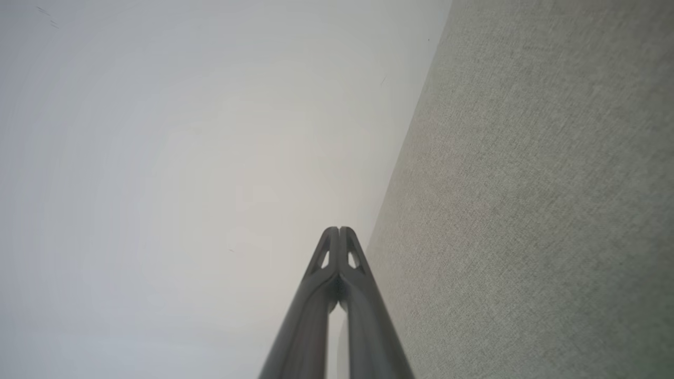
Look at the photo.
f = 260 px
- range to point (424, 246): 265 millimeters
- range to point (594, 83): 123 millimeters
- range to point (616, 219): 108 millimeters
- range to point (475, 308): 185 millimeters
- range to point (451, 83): 261 millimeters
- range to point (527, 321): 145 millimeters
